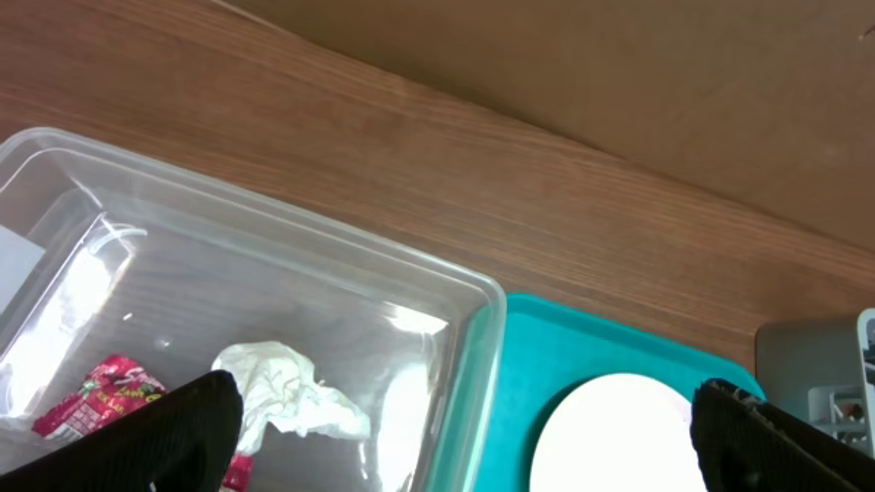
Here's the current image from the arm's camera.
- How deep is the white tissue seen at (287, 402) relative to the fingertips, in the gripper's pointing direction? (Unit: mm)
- I'd say 160 millimetres.
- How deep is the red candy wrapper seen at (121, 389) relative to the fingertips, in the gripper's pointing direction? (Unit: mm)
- I'd say 157 millimetres.
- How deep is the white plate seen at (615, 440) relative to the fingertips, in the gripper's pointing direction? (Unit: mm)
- I'd say 218 millimetres.
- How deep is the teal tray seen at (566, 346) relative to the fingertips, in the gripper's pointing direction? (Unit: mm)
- I'd say 269 millimetres.
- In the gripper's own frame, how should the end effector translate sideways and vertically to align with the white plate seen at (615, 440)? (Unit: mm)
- The gripper should go 128 millimetres right and 272 millimetres down.
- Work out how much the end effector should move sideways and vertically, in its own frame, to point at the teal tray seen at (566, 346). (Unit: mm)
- The alignment correction needed for the teal tray seen at (566, 346) in the gripper frame is 88 millimetres right and 212 millimetres down.
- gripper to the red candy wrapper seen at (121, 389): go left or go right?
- My answer: left.
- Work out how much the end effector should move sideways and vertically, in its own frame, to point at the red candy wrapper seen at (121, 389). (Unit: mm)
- You'd move 225 millimetres left and 154 millimetres down.
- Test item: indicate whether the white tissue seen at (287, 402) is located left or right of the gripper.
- Left, judging by the image.
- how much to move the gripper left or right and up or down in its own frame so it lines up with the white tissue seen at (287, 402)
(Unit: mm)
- Move 120 millimetres left and 168 millimetres down.
